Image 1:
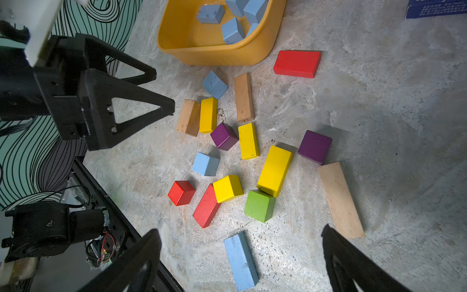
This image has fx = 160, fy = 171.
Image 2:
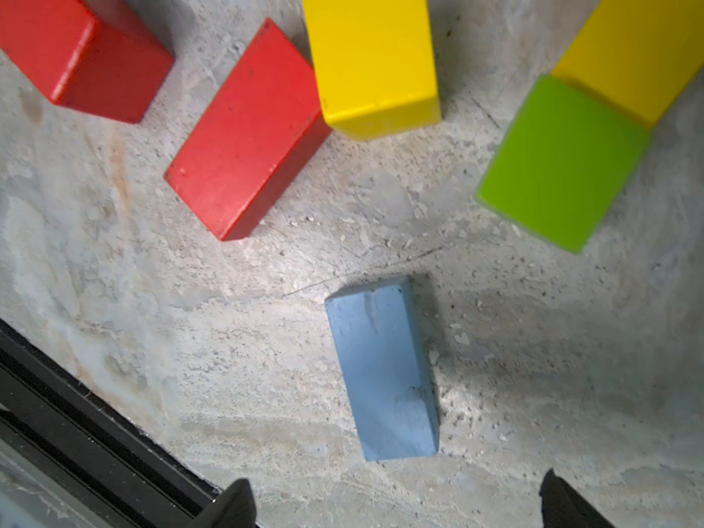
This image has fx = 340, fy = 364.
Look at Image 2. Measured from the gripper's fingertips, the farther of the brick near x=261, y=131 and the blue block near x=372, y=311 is the brick.
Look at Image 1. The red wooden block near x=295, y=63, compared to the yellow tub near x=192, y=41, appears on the right side in the image.
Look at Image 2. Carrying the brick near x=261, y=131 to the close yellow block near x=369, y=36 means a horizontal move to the right in the frame.
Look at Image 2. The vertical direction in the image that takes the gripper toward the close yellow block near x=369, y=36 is up.
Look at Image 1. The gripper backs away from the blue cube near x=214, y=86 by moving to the right.
